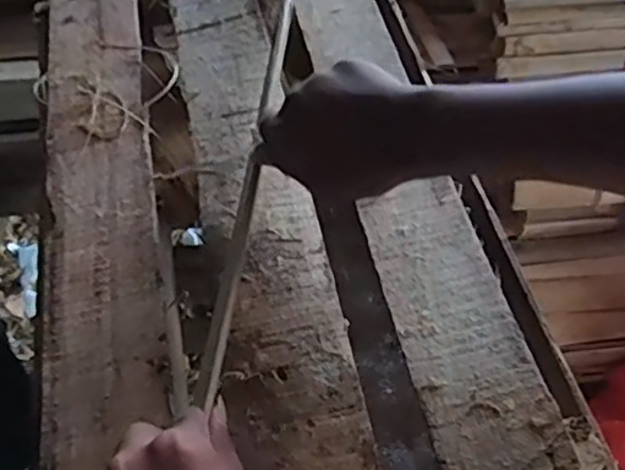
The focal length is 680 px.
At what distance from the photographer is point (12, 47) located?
101.1cm

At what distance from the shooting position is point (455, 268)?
0.469m

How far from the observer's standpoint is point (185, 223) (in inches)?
20.90

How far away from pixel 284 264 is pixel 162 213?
4.51 inches

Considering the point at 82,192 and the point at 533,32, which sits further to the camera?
the point at 533,32

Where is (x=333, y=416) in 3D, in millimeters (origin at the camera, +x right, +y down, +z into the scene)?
(13, 111, 402)

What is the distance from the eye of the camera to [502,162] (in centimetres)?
40.9

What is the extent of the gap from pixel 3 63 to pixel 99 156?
0.443m

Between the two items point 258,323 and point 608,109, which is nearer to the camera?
point 608,109

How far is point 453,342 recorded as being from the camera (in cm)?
42.9

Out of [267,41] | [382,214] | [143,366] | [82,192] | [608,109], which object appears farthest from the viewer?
[267,41]

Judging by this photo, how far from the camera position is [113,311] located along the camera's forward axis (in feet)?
1.605

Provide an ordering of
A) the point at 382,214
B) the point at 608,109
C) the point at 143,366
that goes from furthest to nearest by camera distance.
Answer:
the point at 382,214 → the point at 143,366 → the point at 608,109

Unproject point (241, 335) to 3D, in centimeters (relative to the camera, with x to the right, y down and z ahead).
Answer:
(-4.5, 6.8, 45.0)

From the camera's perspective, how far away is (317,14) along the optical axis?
26.88 inches

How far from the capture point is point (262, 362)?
43.3cm

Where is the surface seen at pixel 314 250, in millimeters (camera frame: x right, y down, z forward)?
(3, 13, 499)

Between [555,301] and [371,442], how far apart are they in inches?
16.48

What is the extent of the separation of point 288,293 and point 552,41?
42.2 cm

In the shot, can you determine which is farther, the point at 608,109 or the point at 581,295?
the point at 581,295

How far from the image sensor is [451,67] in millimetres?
891

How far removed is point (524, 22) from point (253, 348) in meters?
0.466

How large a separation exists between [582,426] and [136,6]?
585 millimetres
